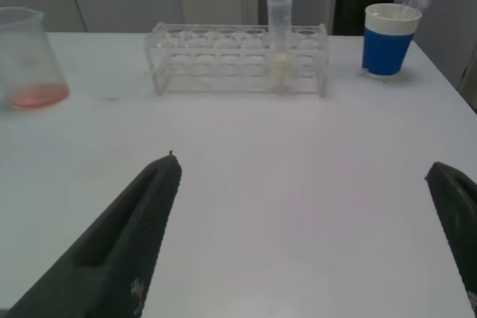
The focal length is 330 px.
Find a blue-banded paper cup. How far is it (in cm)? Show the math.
Pixel: (392, 23)
Opposite edges: (364, 40), (409, 43)
Apparent size = √((409 − 364)² + (43 − 40)²) = 45 px
Physical size ≈ 6.1 cm
Distance from the camera = focal length × physical size ÷ apparent size = 330 × 6.1 ÷ 45 = 44.7 cm
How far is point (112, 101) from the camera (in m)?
0.442
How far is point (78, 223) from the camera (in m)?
0.286
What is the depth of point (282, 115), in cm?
41.7
